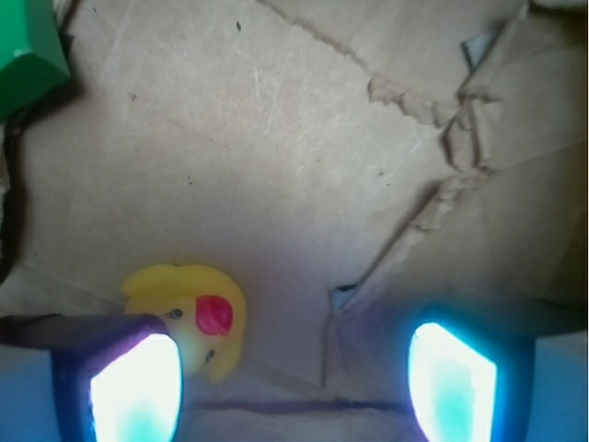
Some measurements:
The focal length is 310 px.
range point (452, 126) to point (242, 155) (cm): 5.9
yellow duck pixel: (199, 318)
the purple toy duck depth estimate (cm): No purple toy duck visible
point (538, 247) distance from lens (cm): 8.7
